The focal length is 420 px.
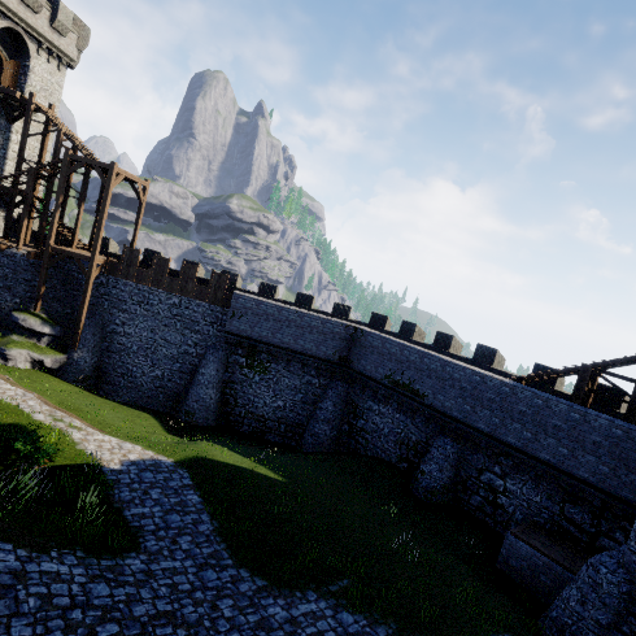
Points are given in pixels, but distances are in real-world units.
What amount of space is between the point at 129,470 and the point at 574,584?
51.5 feet

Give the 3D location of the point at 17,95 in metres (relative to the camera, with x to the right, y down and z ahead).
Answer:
(-18.80, -13.95, 27.98)

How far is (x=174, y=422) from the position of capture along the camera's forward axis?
1031 inches

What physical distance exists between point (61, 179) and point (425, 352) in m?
24.4

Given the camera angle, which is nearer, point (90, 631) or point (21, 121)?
point (90, 631)

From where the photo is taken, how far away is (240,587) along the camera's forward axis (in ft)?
36.8

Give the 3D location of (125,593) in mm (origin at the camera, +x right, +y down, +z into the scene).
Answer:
(-4460, 6447, 9766)

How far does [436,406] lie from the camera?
20.8 meters

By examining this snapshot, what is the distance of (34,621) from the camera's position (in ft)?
27.2

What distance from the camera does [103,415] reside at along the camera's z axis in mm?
22757

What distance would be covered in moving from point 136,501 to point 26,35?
3304 centimetres

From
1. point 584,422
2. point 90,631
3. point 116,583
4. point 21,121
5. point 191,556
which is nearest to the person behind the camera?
point 90,631

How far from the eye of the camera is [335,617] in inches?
432

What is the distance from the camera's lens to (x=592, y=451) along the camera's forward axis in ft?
50.0

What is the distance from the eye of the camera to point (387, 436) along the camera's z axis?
2349 centimetres

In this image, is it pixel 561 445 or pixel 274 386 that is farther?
pixel 274 386

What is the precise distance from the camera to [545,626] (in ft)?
40.7

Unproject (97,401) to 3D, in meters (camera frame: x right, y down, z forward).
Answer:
(-13.06, 5.07, 25.59)

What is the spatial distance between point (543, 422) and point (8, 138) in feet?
125

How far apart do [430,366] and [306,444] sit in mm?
9466

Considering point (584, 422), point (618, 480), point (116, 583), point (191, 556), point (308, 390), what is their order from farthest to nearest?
point (308, 390) > point (584, 422) > point (618, 480) > point (191, 556) > point (116, 583)

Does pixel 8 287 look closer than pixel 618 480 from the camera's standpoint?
No

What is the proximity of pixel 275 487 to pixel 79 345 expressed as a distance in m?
17.9
